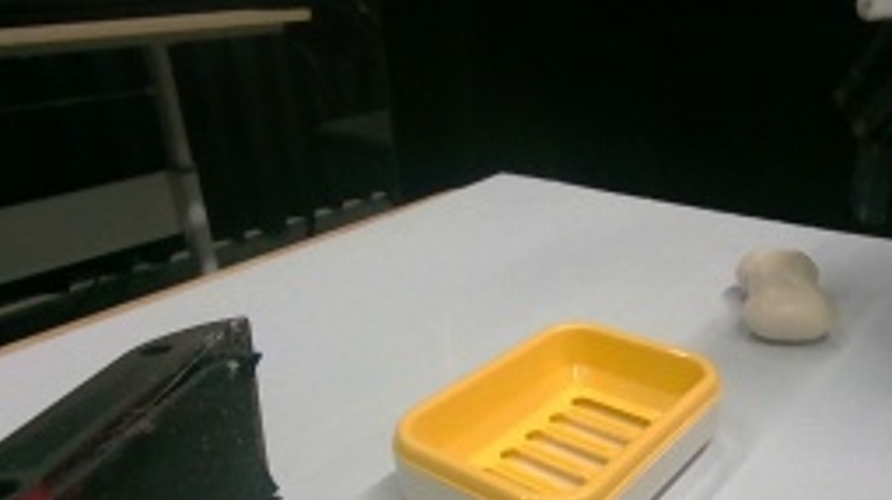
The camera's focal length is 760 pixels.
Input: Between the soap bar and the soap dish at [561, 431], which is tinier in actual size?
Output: the soap bar
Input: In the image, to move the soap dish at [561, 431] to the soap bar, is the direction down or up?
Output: up
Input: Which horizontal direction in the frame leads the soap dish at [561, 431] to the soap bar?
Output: right
